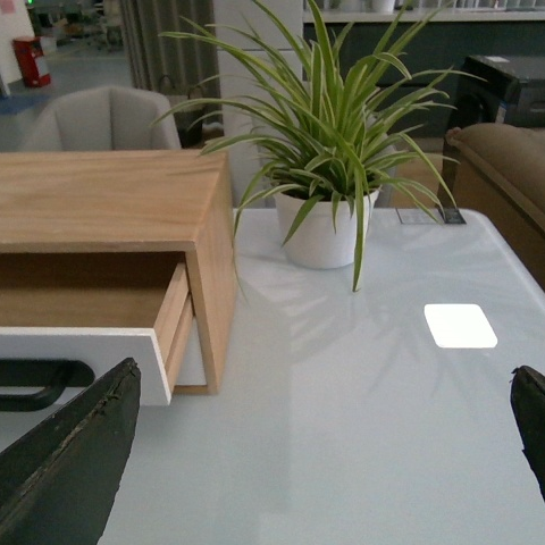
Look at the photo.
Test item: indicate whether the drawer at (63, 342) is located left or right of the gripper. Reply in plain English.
Left for the drawer at (63, 342).
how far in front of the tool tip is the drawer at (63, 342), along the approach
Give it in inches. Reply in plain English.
7.4 inches from the fingertips.
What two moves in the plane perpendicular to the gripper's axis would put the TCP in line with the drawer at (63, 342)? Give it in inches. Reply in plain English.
Shift 6.9 inches left and 5.4 inches down.
